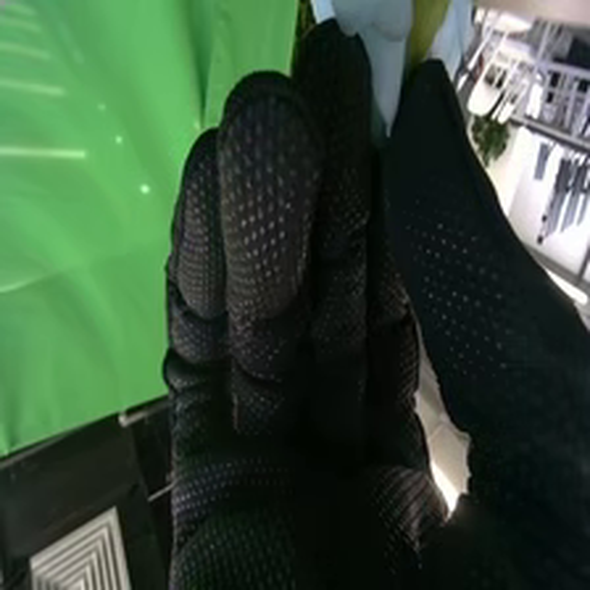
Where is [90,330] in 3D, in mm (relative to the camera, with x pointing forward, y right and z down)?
(1049, -736, 75)

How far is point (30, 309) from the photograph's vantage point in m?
0.927

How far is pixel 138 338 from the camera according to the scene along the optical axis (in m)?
1.164

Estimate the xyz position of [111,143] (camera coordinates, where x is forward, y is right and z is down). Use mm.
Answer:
(960, -605, -274)

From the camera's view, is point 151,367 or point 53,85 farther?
point 151,367

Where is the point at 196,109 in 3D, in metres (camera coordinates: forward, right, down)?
(1.077, -0.369, -0.376)

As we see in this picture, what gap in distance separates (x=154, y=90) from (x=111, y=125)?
0.477 ft

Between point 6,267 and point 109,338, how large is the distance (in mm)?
308

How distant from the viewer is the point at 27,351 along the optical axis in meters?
0.946

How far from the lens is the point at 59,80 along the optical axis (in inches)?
33.30

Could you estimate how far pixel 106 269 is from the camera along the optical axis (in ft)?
3.403

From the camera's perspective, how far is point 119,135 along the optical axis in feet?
3.174

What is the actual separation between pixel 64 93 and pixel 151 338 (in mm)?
556

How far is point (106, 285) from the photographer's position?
1.049 meters

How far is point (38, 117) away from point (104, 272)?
31.6 centimetres

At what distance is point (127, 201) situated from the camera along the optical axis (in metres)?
1.029

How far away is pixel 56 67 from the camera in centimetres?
83.5

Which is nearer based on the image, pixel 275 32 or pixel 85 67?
pixel 85 67

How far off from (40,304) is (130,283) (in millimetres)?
256

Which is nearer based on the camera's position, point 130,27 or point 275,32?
point 130,27

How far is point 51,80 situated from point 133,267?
15.51 inches
